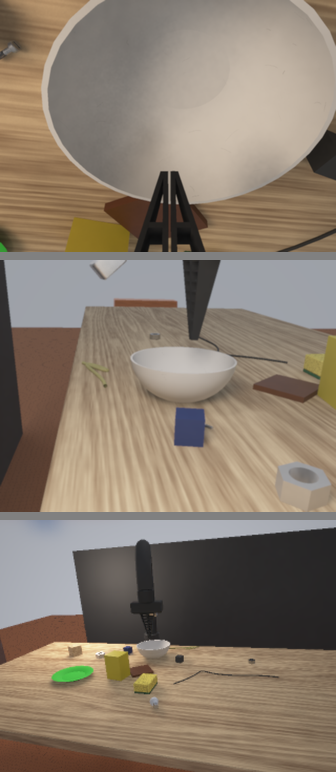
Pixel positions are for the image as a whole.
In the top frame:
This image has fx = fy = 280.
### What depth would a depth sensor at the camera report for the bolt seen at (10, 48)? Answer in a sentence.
That's 7.1 inches.

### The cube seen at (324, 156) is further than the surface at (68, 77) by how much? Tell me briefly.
Just about 2.7 inches.

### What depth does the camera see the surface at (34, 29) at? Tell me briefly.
Estimated at 7.1 inches.

